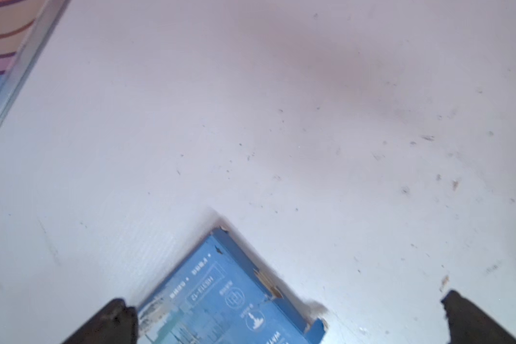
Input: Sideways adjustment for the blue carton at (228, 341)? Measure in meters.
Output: It comes to 0.036m to the left.
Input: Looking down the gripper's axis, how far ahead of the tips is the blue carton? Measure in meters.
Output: Roughly 0.067m ahead of the tips.
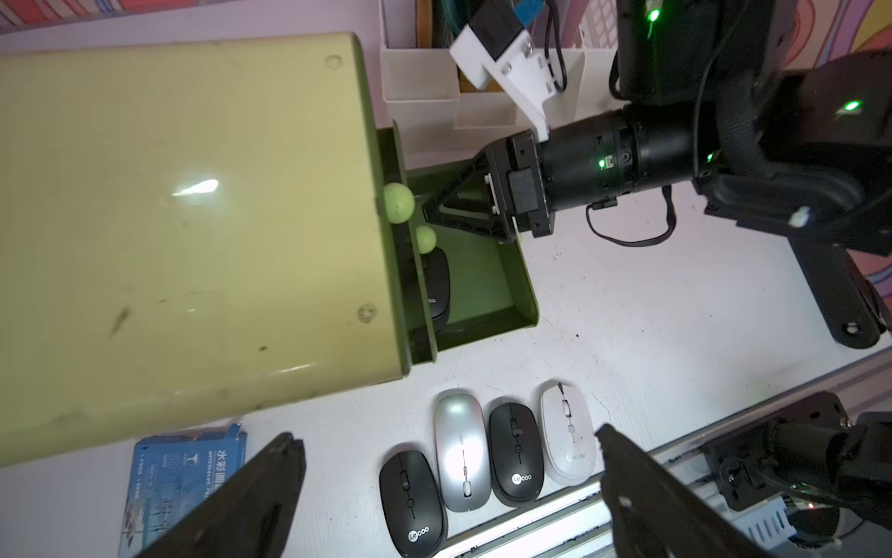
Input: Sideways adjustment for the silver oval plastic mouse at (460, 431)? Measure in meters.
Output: It comes to 0.015m to the right.
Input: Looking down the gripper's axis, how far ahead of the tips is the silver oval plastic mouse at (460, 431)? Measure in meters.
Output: Roughly 0.169m ahead of the tips.
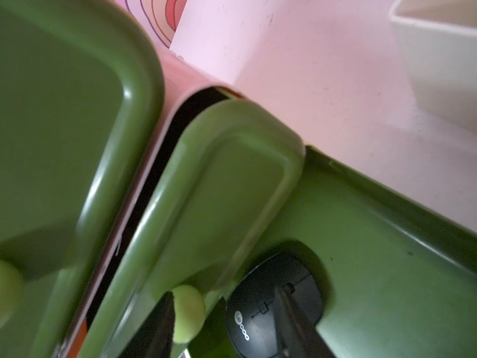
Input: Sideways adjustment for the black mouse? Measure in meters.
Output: It comes to 0.016m to the right.
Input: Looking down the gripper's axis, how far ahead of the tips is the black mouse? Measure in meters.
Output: Roughly 0.043m ahead of the tips.
